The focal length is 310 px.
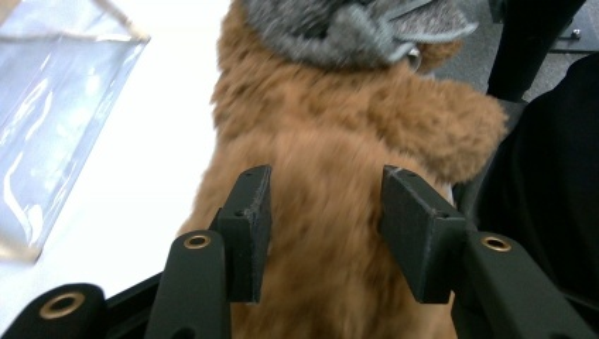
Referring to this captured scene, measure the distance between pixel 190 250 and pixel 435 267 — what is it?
0.056 m

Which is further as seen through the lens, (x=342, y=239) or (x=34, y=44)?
(x=34, y=44)

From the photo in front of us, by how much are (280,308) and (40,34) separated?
448 mm

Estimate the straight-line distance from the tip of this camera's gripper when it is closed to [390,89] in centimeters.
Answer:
6.6

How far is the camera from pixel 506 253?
0.205 ft

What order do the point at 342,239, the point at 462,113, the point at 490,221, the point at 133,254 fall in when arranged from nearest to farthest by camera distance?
the point at 342,239
the point at 462,113
the point at 133,254
the point at 490,221

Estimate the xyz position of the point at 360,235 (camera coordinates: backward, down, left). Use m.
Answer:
(-0.095, 0.020, -0.019)

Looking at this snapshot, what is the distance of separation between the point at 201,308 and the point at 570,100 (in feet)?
1.286

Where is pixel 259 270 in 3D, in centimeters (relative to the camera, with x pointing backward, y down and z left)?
(-7.8, 2.6, 1.0)

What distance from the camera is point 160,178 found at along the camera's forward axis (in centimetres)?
25.9

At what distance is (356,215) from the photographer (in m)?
0.097

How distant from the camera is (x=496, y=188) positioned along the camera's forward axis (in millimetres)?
320

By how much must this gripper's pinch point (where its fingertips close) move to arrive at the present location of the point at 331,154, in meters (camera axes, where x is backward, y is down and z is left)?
(0.006, -0.013, -0.002)

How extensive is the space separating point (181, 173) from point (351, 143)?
190mm

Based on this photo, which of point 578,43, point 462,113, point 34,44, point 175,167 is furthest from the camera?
point 578,43

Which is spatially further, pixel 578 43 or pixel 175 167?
pixel 578 43

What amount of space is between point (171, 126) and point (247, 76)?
16.2 centimetres

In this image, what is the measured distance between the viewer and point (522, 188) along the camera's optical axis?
0.296 metres

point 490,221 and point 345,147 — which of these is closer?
point 345,147

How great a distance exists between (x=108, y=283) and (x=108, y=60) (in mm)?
238

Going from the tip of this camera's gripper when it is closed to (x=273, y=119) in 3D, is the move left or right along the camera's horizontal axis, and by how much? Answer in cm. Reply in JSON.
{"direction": "left", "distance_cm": 2.1}

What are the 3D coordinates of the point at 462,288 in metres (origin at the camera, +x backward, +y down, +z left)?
(-0.069, 0.027, -0.037)

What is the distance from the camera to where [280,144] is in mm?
112

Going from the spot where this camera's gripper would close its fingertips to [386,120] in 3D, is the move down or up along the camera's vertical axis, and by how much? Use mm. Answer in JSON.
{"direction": "up", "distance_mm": 29}

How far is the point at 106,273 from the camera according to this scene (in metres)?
0.226

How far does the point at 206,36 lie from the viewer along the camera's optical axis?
333 mm

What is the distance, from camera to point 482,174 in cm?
33.7
